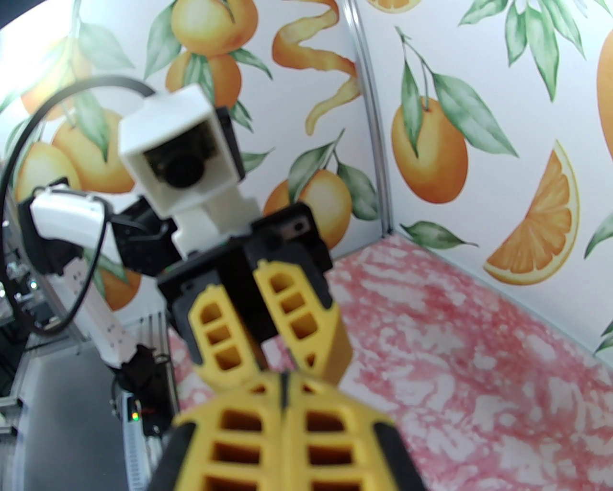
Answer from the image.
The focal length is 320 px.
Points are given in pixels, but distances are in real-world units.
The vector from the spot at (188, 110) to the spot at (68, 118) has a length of 69.9 cm.
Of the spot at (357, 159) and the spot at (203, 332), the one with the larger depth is the spot at (357, 159).
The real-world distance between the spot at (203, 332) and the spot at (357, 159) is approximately 84.0 cm.
